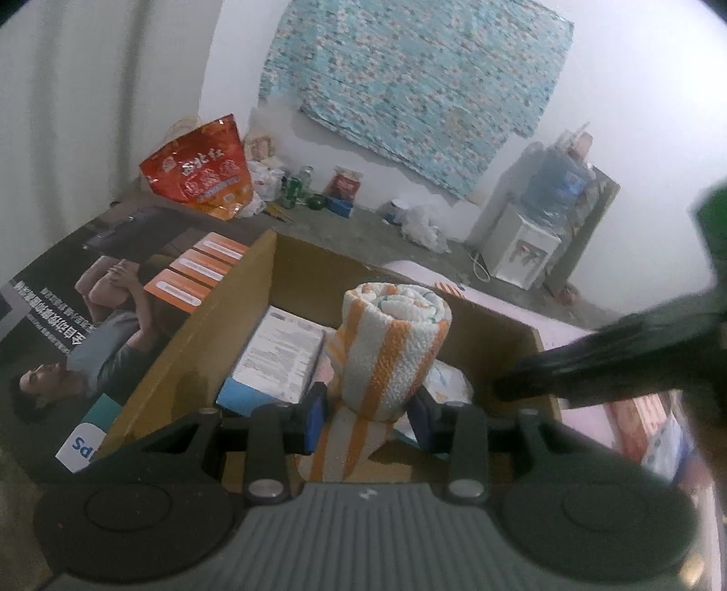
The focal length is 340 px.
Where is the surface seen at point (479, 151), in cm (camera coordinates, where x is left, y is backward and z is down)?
(-57.2, -153.1, -80.7)

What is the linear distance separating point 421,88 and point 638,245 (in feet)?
5.374

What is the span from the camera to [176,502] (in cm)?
5.1

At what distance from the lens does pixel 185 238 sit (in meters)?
0.531

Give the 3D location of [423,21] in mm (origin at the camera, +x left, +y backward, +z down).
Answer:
(-267, -1149, -1351)

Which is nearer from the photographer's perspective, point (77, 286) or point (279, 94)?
point (77, 286)

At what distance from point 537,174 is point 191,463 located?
71.80 inches

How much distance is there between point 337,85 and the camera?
138.5 centimetres

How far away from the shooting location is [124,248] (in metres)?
0.466

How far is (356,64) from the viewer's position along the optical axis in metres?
1.314

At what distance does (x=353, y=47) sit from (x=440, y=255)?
3.747 feet

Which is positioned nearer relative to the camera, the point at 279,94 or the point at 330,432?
the point at 330,432

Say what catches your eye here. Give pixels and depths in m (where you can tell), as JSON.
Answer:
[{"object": "red snack bag", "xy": [200, 177], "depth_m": 1.156}, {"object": "printed poster", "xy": [91, 309], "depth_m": 0.364}, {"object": "open cardboard box", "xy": [218, 328], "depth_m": 0.251}, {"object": "water dispenser", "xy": [523, 250]}]

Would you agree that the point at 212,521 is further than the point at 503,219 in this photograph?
No

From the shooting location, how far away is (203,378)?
0.239m

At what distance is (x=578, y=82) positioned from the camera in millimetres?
1200

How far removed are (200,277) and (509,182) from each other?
5.392 feet

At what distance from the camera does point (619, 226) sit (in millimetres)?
1603
